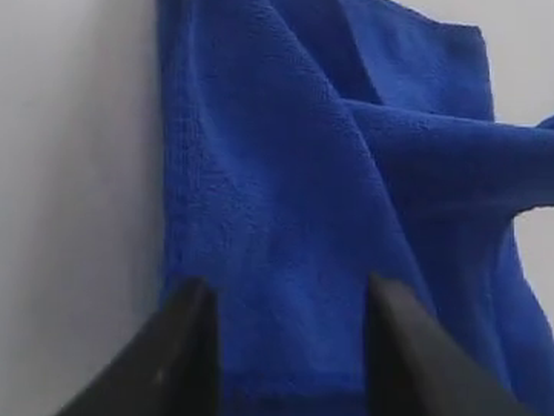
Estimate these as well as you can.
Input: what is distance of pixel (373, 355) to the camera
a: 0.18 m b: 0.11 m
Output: b
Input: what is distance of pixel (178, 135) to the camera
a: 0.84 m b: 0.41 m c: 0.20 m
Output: c
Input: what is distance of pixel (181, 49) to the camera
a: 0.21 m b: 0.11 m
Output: a
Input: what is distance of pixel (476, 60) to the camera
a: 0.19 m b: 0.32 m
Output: b
